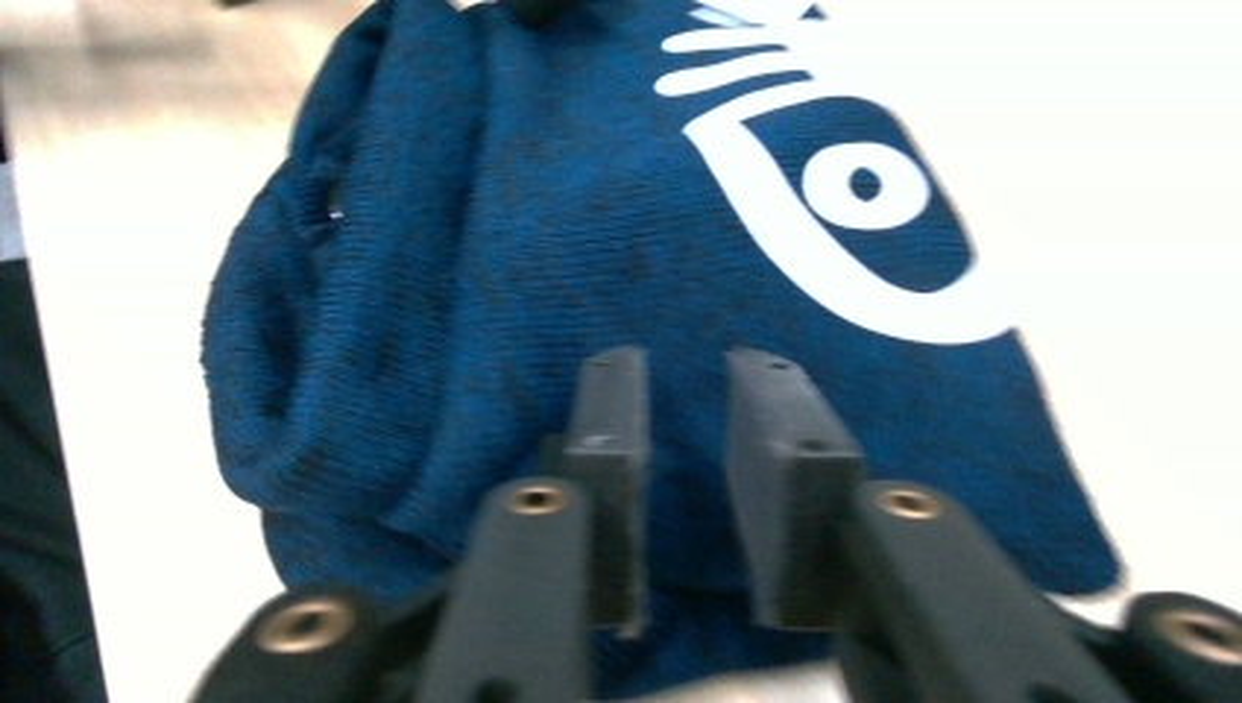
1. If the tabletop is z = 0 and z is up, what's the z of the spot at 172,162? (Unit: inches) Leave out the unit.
0.0
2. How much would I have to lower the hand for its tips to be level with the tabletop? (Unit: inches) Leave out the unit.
1.6
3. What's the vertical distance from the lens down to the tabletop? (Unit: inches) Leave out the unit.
5.5
